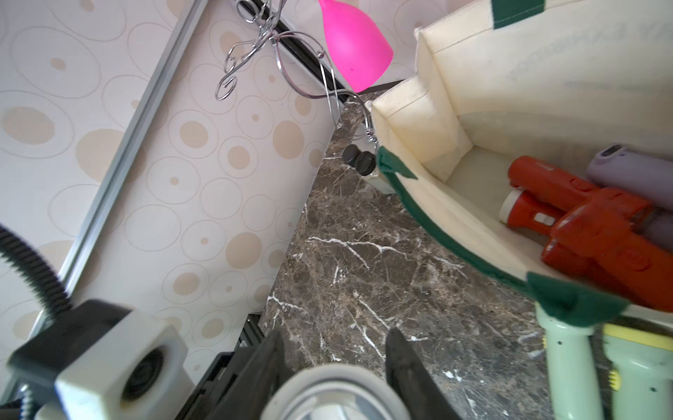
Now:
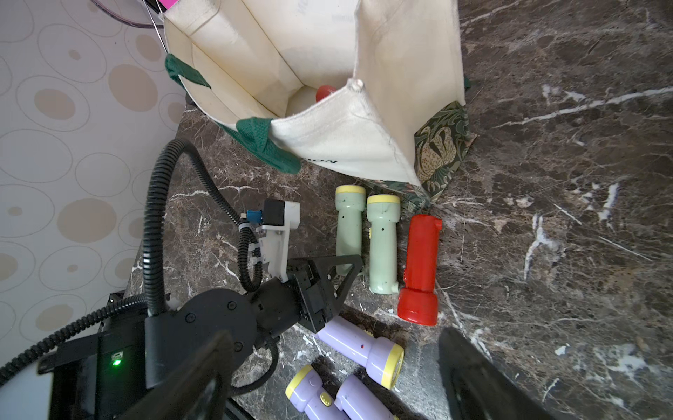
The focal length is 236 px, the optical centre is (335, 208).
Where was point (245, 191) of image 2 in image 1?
[388, 253]
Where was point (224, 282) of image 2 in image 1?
[360, 348]
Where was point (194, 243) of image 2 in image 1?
[328, 292]
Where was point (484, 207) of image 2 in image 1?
out of view
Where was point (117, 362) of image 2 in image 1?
moved
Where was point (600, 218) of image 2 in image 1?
out of view
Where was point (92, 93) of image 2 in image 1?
[261, 146]
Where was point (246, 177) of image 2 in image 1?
[390, 237]
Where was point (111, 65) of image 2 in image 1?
[277, 123]
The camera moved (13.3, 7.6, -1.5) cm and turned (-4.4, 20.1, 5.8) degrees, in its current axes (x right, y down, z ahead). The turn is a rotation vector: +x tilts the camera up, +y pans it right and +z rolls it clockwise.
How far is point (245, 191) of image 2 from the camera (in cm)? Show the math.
In image 1: (388, 253)
Lens distortion: small
Corrected for the turn = (388, 253) rotated by (4.4, -20.1, -5.8) degrees = (307, 232)
Parallax in x = 307 - 245 = 62 px
Pixels from centre = 307 - 335 = -28 px
Depth = (focal length * move right - pixels from centre * move ahead) / parallax = (236 * 13.3 - (-28) * (-1.5)) / 62 = (3138.8 - 42) / 62 = 3096.8 / 62 = 49.9 cm
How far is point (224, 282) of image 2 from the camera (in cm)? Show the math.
In image 1: (360, 348)
Lens distortion: small, but non-square pixels can throw off triangulation
Depth ~ 46.7 cm
